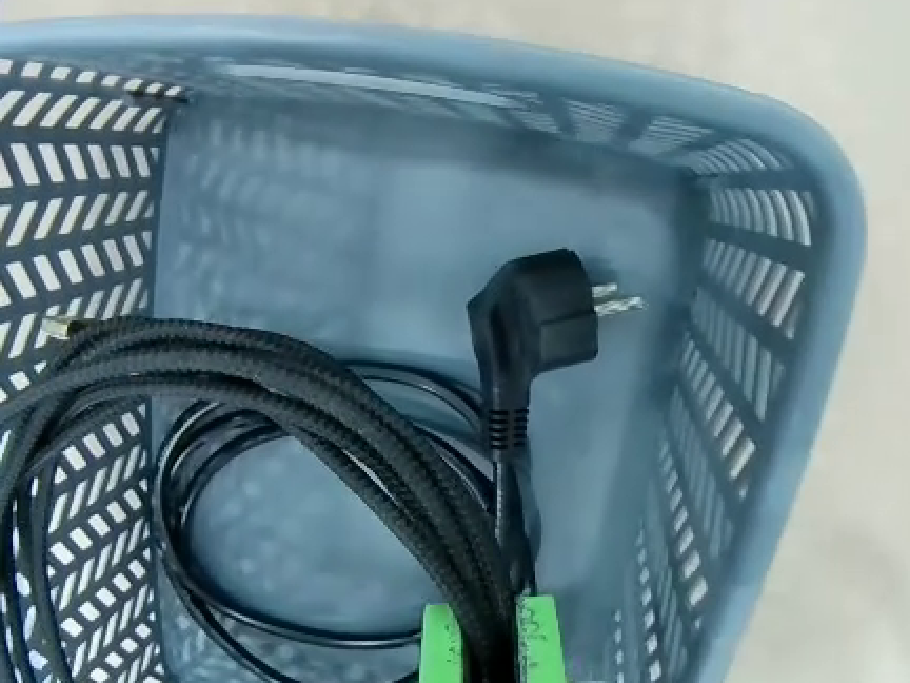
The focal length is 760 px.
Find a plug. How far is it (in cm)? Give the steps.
Position in the image: (536, 317)
Endpoints: (475, 295), (559, 368)
Size in the image = √((559 − 475)² + (368 − 295)²) = 111 px
True size ≈ 3.4 cm
Depth = focal length × true size / size in the image = 760 × 3.4 / 111 = 23.3 cm
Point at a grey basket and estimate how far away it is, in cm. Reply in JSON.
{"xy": [321, 182], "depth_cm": 25.7}
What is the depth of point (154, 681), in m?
0.33
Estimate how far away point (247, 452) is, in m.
0.30
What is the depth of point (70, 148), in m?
0.21
